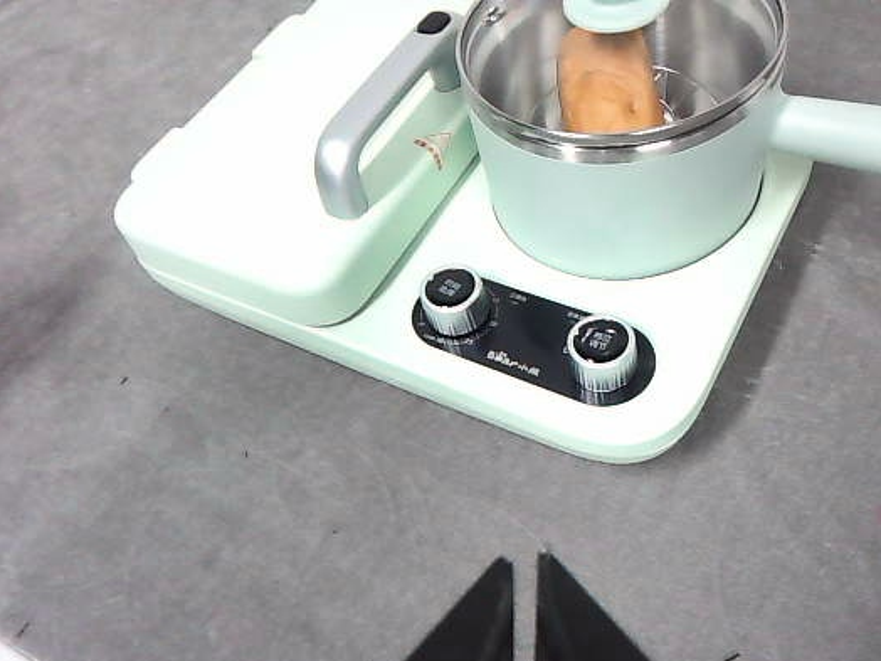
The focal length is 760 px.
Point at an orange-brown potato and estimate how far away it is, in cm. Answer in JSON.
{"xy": [606, 68], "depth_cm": 35.3}
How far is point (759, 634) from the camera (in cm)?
35.2
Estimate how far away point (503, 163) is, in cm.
37.2
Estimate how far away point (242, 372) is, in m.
0.474
